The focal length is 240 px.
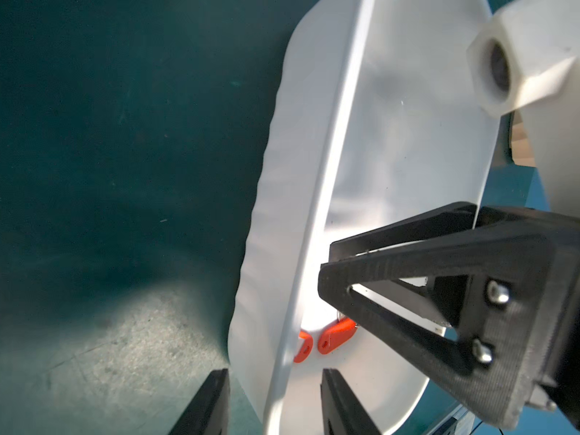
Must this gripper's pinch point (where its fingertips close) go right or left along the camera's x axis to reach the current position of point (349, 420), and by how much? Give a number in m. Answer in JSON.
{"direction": "right", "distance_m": 0.022}

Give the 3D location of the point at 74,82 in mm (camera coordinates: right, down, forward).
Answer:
(-80, -47, 88)

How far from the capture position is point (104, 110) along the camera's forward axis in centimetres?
9.4

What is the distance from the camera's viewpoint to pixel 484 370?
2.83 inches

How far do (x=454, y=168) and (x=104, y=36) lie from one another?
0.679ft

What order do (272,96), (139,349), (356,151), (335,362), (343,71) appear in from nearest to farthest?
(343,71) → (139,349) → (272,96) → (356,151) → (335,362)

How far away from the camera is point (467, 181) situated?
0.571ft

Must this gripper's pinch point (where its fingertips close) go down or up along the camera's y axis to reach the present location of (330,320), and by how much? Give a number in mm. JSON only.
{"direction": "down", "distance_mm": 24}

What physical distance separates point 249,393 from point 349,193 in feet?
0.443

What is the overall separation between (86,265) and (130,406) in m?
0.074

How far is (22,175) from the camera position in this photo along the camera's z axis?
3.23 inches

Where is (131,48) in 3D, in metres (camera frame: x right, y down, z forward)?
(-0.064, -0.063, 0.097)

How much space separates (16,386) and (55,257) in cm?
5.1

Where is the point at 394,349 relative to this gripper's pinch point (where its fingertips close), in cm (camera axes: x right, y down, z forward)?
(4.6, -0.8, 0.2)

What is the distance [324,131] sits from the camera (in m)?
0.087

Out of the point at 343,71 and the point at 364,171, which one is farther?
the point at 364,171

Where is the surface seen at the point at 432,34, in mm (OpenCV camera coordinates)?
(78, -94, 145)

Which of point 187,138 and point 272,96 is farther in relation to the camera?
point 272,96

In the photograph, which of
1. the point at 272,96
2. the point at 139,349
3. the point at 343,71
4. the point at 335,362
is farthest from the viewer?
the point at 335,362

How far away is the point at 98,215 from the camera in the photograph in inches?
3.82

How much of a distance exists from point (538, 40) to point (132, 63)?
0.443 ft

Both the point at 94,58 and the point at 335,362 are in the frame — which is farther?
the point at 335,362

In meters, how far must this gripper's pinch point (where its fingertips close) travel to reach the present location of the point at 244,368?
0.034

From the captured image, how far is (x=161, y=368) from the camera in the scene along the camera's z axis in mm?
122

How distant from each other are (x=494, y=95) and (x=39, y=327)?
0.613 ft

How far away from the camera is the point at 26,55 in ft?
0.262

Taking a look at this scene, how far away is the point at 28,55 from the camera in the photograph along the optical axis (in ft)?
0.263
